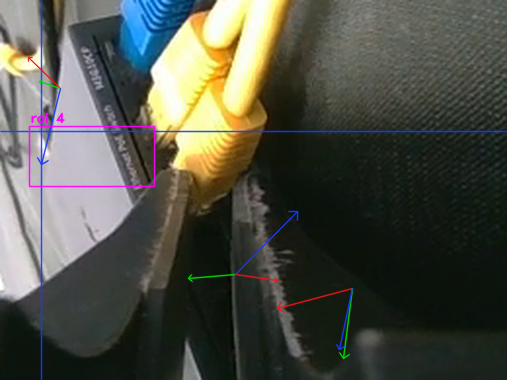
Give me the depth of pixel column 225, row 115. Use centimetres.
13.2 centimetres
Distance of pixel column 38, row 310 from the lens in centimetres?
7.9 centimetres
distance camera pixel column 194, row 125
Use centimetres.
14.1 centimetres
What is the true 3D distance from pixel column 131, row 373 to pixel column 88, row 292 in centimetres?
2.3 centimetres
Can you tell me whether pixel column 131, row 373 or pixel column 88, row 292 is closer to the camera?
Pixel column 131, row 373
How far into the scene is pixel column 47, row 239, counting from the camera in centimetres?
47.0 centimetres
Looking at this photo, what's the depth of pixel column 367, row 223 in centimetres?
12.6 centimetres
